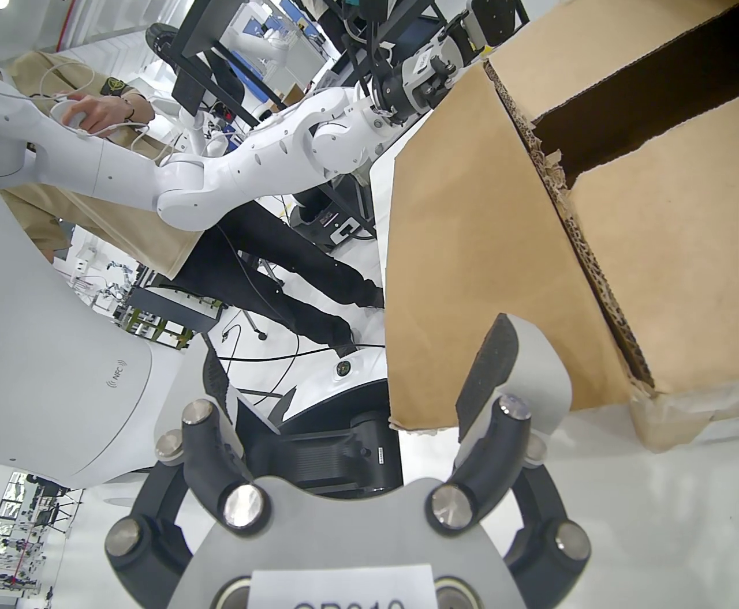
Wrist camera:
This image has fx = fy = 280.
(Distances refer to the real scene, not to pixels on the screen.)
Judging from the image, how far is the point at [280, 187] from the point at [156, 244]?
~47.1 centimeters
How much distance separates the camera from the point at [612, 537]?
~17.3 centimeters
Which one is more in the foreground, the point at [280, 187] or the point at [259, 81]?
the point at [280, 187]
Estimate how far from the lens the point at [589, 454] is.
~20.1 centimeters
